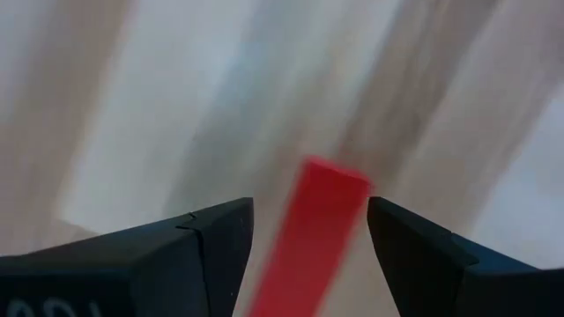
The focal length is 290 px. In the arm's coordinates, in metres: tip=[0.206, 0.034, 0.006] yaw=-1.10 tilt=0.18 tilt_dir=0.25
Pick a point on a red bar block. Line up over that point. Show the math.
Red bar block: pixel (331, 193)
Spot straight below the gripper: (305, 196)
Offset right in the picture ≈ 0.012 m
Offset up in the picture ≈ 0.001 m
Picture right, in the arm's axes = (cos(yaw), sin(yaw)) = (cos(-1.10), sin(-1.10)) = (0.454, -0.891)
Picture up, in the arm's axes = (-sin(yaw), cos(yaw)) = (0.891, 0.454)
Move = offset right × picture right + offset up × picture up = 0.012 × (0.454, -0.891) + 0.001 × (0.891, 0.454) = (0.006, -0.010) m
New position = tip + move = (0.206, 0.034) + (0.006, -0.010) = (0.212, 0.024) m
Length of the move = √(0.006² + (-0.010)²) = 0.012 m
Lined up to begin with (within 0.02 m)? 0.012 < 0.02, so yes
